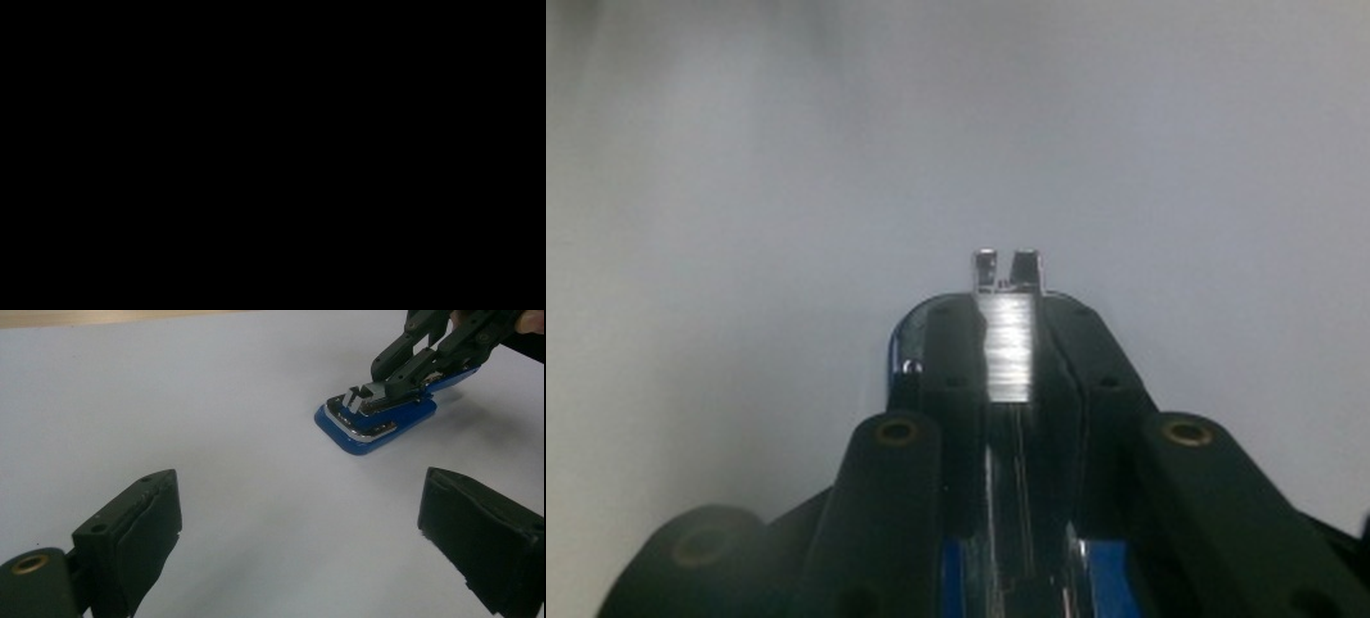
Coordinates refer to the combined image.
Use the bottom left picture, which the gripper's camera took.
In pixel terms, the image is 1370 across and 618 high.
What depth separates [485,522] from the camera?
2.63 inches

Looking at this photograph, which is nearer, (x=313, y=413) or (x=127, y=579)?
(x=127, y=579)

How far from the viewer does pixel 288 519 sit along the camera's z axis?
0.576 ft

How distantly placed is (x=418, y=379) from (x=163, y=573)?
0.214m

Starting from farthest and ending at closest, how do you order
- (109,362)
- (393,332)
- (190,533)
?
(393,332) > (109,362) > (190,533)

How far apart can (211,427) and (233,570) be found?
11.1 centimetres

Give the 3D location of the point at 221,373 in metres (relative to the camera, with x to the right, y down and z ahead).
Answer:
(-0.049, -0.087, 0.266)

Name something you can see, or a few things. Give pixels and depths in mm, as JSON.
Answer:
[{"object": "stapler", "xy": [378, 417], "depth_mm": 236}]

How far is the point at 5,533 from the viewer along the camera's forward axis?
0.457ft

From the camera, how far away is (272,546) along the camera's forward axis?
16.2 cm

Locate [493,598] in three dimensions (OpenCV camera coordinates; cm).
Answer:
(5.2, 3.2, 6.5)

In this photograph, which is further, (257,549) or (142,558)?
(257,549)

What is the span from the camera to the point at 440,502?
0.081 metres

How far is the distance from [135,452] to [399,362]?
207mm

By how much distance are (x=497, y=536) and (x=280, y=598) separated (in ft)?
0.352

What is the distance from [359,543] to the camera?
0.174 metres

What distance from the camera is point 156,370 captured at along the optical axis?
250 mm

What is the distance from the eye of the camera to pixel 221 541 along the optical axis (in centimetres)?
15.8
